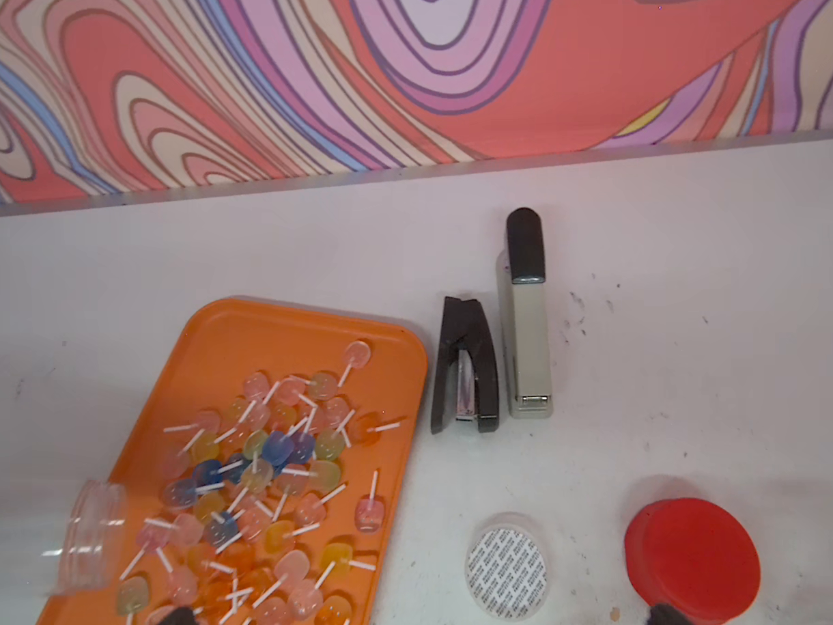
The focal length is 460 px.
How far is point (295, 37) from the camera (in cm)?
40.9
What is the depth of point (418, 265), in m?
0.428
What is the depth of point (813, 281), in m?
0.381
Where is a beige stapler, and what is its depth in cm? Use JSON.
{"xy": [524, 330], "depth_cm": 33.8}
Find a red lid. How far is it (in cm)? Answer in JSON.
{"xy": [694, 563], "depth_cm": 27.2}
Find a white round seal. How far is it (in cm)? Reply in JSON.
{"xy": [505, 563], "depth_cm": 30.9}
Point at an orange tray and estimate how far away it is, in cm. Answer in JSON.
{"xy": [246, 330], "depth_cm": 41.1}
